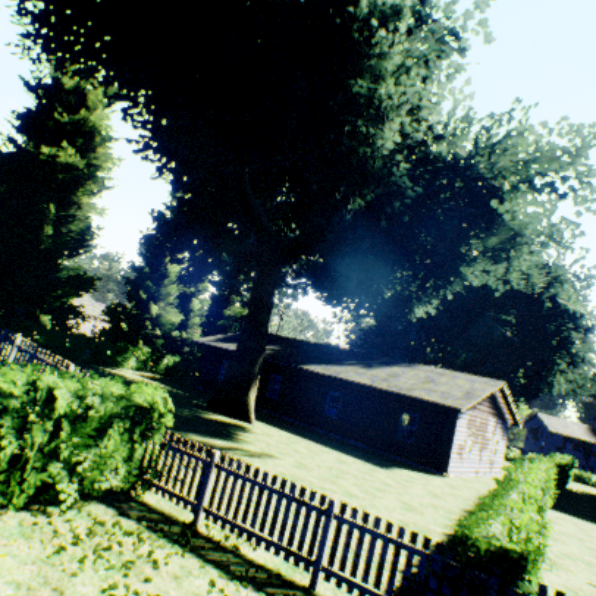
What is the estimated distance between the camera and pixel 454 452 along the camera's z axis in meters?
25.1

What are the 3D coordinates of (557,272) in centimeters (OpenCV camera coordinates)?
(2190, -223, 4031)

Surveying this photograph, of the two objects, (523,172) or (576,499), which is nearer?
(523,172)

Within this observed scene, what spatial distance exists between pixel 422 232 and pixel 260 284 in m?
9.43

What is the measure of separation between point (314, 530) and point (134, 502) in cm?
370

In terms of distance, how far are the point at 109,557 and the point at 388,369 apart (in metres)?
25.3

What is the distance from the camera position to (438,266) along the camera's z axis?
24485 millimetres

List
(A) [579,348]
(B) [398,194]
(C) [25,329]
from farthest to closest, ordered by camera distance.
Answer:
(A) [579,348] → (C) [25,329] → (B) [398,194]

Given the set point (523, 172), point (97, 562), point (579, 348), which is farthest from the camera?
point (579, 348)

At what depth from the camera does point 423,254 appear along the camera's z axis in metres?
24.7

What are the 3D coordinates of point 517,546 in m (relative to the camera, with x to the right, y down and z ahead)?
(2.94, 3.33, 6.48)

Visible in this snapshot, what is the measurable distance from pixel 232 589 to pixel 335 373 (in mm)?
22340

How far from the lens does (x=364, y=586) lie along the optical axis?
7.35 m

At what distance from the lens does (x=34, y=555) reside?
20.7ft

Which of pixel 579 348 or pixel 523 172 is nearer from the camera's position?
pixel 523 172

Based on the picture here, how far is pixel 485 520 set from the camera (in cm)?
781

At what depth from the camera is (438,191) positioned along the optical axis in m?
21.5

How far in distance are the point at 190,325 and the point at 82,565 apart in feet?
129

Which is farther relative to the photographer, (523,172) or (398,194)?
(398,194)

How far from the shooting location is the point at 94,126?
1496 inches

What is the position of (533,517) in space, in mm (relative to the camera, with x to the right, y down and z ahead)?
(4268, 3973, 8764)

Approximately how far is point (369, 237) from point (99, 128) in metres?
26.6

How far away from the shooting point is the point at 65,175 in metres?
35.4
